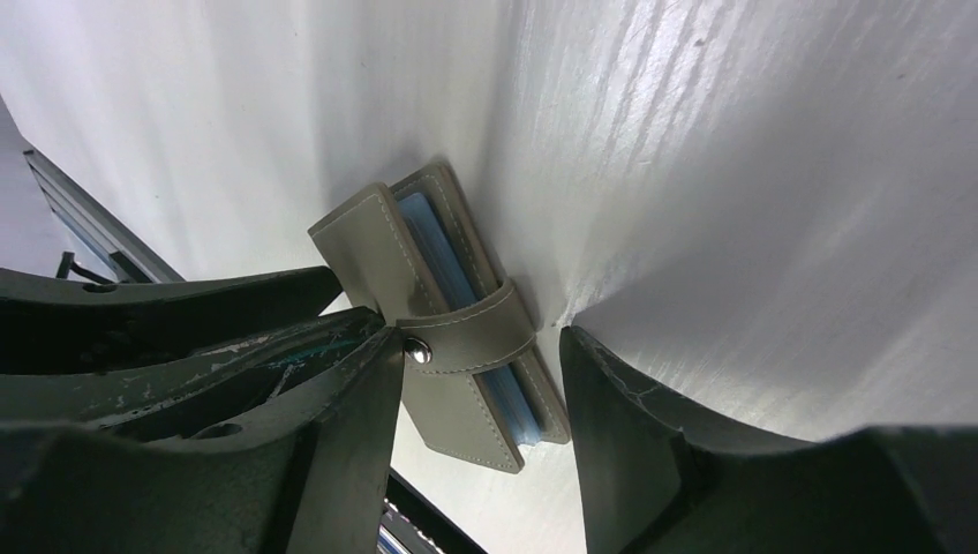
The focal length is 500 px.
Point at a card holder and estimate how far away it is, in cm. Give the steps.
Position in the image: (480, 335)
Edge pixels: (370, 185), (523, 461)
Span in the image = sqrt((523 - 370)^2 + (461 - 185)^2) = 316 px
Actual span: about 10.5 cm
Distance = focal length * actual span / span in the image = 500 * 10.5 / 316 = 16.6 cm
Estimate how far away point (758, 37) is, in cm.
9.0
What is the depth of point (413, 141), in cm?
15.8
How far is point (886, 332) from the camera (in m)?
0.10
